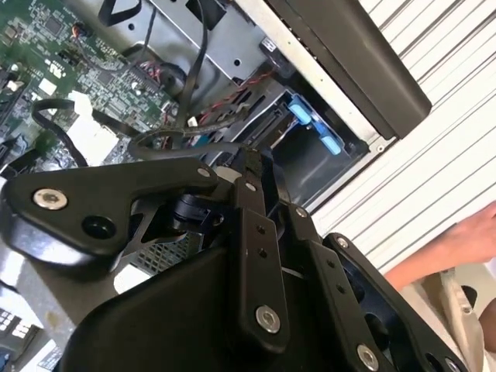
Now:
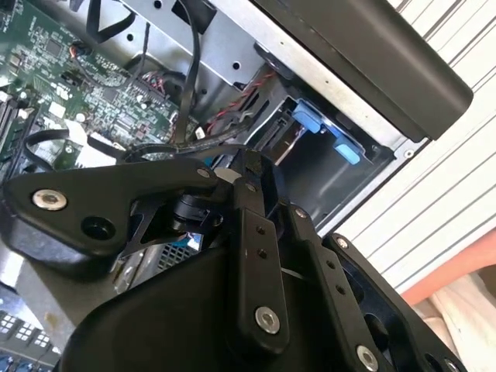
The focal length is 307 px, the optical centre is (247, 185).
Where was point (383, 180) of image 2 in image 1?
[358, 170]
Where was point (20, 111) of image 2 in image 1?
[10, 82]
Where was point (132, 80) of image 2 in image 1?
[130, 67]
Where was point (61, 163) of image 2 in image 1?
[43, 142]
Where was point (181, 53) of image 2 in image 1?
[178, 48]
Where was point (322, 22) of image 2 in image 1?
[323, 31]
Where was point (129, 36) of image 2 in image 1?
[131, 25]
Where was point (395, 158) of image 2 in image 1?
[369, 151]
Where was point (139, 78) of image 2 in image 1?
[137, 66]
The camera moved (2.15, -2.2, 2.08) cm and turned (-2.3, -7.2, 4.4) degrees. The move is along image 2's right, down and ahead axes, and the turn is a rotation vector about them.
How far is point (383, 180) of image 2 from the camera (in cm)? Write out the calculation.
Same point in image 1: (358, 170)
Lens distortion: small
Corrected for the turn = (358, 170) rotated by (2.3, 7.2, -4.4) degrees = (402, 146)
Shift in y = 146 - 180 = -34 px
Pixels from centre = 146 - 185 = -39 px
Depth = (focal length * move down - pixels from centre * move ahead) / shift = (307 * (-2.2) - (-39) * 2.08) / (-34) = (-675.4 - (-81.12)) / (-34) = -594.28 / (-34) = 17.5 cm
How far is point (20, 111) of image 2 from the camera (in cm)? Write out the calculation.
Same point in image 1: (10, 82)
Lens distortion: small
Corrected for the turn = (10, 82) rotated by (2.3, 7.2, -4.4) degrees = (57, 93)
Shift in x = 57 - 20 = 37 px
Pixels from centre = 57 - 247 = -190 px
Depth = (focal length * move right - pixels from centre * move ahead) / shift = (307 * 2.15 - (-190) * 2.08) / 37 = (660.05 - (-395.2)) / 37 = 1055.25 / 37 = 28.5 cm
